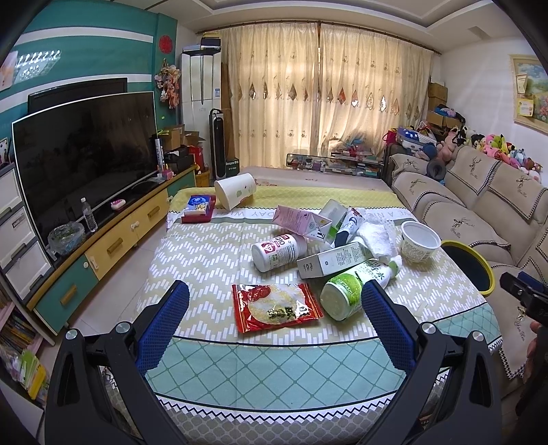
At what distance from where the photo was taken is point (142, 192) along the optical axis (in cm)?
152.8

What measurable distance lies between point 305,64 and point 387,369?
10.349 ft

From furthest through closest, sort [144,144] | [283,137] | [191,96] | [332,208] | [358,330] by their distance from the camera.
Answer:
[283,137] > [191,96] > [144,144] > [332,208] > [358,330]

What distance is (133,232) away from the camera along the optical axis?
139.9 cm

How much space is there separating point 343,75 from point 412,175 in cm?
168.8

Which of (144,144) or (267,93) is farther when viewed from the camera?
(267,93)

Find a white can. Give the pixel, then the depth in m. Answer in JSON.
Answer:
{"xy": [279, 252], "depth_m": 0.328}

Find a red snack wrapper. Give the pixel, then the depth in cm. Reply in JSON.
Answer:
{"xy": [276, 306], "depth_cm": 26.2}

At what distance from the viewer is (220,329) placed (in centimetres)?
24.7

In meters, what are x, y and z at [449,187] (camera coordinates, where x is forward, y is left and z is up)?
(1.604, -1.859, 0.413)

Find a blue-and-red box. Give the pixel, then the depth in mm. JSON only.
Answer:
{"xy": [199, 207], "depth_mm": 469}

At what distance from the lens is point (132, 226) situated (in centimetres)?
138.0

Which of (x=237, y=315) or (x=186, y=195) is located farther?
(x=186, y=195)

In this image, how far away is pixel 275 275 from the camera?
13.28 inches

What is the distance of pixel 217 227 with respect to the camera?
1.487 feet

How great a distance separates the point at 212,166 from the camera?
8.382ft

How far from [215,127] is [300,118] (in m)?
1.24

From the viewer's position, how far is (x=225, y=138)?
263.9 centimetres

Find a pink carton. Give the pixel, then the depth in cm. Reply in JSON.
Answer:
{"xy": [301, 221], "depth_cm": 33.8}

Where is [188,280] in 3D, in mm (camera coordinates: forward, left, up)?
(318, 137, -89)

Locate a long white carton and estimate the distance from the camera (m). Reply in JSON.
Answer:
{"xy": [334, 264], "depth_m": 0.275}

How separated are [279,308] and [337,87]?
3025 mm

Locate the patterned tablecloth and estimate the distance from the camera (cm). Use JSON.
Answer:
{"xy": [206, 253], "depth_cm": 38.0}
